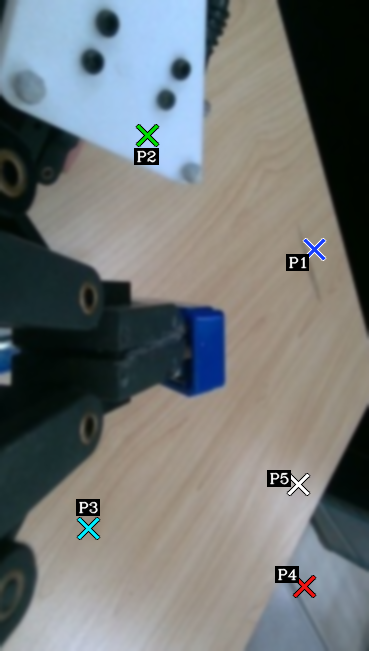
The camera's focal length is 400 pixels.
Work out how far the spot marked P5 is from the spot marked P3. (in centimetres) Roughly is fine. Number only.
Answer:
25
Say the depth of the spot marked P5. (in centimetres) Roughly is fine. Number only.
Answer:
42
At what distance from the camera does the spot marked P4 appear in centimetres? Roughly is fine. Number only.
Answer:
181
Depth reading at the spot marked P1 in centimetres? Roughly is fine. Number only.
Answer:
40
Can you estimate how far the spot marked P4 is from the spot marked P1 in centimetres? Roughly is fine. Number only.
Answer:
191
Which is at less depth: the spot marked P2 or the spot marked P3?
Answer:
spot marked P2
